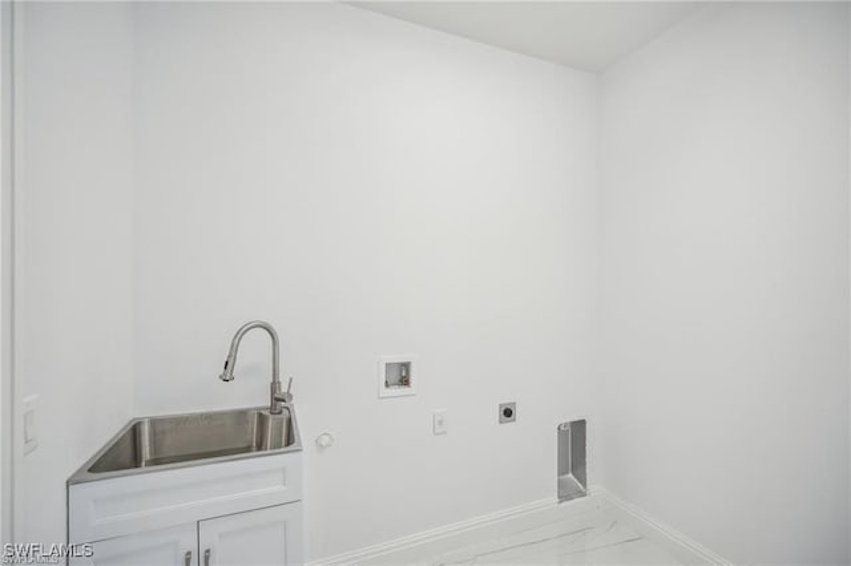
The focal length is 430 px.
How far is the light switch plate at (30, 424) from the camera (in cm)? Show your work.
Edge pixels: (30, 396), (30, 452)
Physical size ≈ 13.8 cm
Size in pixels = 452 - 396 = 56 px
Distance = focal length · physical size / size in pixels = 430 · 13.8 / 56 = 106.0 cm
